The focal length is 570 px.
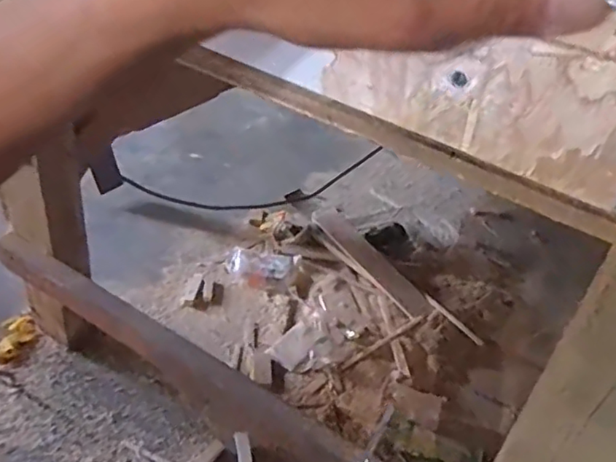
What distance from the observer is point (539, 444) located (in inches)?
23.90

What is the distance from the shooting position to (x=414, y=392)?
3.567ft

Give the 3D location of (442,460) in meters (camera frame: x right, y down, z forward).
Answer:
(0.233, 0.397, 0.988)

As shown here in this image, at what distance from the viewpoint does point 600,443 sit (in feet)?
1.808

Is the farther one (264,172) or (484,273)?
(264,172)

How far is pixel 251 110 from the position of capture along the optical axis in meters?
2.109

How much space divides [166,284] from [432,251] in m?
0.662

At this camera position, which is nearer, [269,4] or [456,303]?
[269,4]

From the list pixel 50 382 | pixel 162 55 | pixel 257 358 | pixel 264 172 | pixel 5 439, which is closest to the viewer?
pixel 162 55

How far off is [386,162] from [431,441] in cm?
109.2

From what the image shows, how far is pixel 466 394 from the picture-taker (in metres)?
1.134

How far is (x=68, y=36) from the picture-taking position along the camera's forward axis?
21.3 cm

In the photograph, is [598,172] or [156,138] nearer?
[598,172]

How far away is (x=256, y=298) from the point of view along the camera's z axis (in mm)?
1299

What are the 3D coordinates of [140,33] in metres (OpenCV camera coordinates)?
(-0.061, -0.072, 0.209)

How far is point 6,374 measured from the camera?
41.34 inches

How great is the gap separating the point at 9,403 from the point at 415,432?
72.1 centimetres

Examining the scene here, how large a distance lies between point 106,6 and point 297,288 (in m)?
1.146

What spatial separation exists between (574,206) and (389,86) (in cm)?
9.0

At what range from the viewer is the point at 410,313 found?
1.271 meters

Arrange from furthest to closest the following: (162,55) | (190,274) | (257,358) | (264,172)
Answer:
(264,172) → (190,274) → (257,358) → (162,55)

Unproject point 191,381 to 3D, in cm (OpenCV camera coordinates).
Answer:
(-18.5, 23.9, 90.6)

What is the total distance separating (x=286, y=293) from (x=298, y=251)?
129 millimetres
